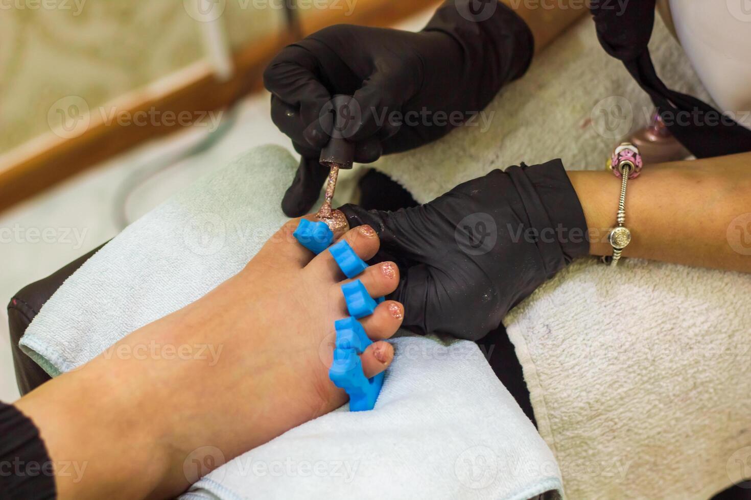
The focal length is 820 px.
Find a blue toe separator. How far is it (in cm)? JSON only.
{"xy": [348, 325], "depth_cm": 42.7}
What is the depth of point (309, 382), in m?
0.434
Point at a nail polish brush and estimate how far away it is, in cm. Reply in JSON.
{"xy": [336, 163], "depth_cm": 45.2}
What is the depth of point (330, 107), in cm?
45.1
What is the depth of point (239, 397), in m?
0.429
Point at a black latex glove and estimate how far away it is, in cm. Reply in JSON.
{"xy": [480, 247], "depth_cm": 44.6}
